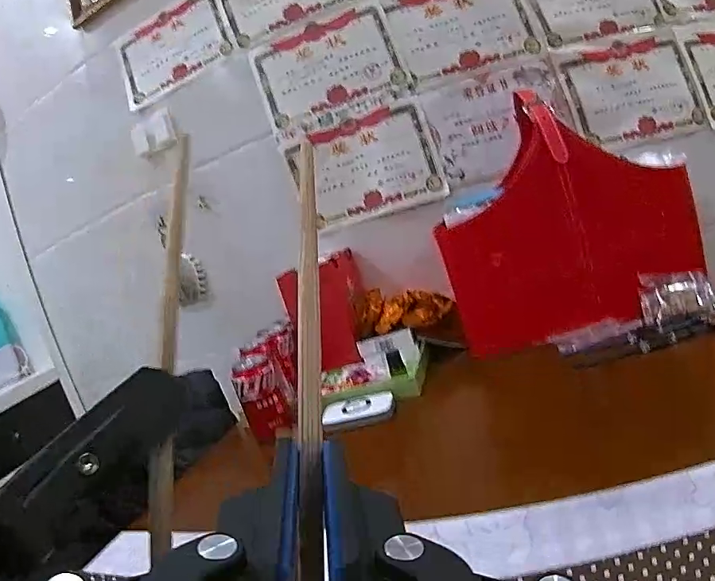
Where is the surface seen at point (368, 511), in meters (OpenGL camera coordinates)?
(0.003, -0.044, -0.091)

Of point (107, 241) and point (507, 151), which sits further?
point (107, 241)

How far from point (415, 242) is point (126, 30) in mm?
820

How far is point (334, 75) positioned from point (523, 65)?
35.2cm

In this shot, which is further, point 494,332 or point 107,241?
point 107,241

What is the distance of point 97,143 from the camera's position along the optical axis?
1.015m

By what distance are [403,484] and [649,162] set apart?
560mm

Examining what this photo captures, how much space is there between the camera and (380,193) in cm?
90.3

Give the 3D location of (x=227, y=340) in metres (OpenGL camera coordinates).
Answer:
(-0.284, -0.108, -1.043)

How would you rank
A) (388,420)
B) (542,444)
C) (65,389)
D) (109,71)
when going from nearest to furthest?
(542,444) < (388,420) < (109,71) < (65,389)

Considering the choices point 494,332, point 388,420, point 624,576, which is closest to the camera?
point 624,576

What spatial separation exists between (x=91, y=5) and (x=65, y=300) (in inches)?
30.62

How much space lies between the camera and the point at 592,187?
0.618 metres

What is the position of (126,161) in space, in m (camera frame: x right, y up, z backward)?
(-0.520, 0.305, -1.009)

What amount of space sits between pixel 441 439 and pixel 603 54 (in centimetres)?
73.6

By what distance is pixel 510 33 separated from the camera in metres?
0.779

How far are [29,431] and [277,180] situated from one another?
0.900m

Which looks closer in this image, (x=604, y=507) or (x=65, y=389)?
(x=604, y=507)

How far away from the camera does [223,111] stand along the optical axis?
933 millimetres

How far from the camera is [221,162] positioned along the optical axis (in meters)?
0.959

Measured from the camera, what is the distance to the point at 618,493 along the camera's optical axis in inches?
12.51

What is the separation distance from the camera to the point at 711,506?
25.7 cm

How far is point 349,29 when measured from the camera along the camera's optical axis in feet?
2.763
